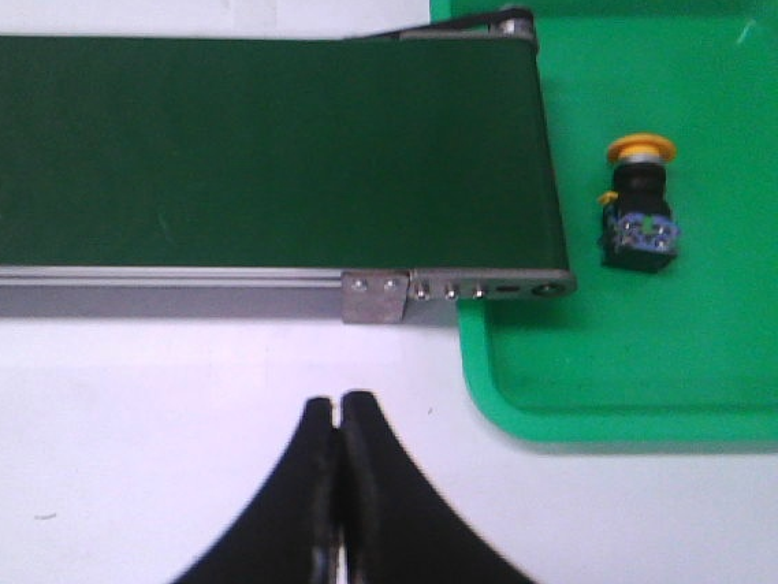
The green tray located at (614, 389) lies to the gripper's right.
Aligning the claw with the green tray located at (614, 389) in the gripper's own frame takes 14 centimetres right and 12 centimetres down.
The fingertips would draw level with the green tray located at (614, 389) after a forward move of 22 centimetres.
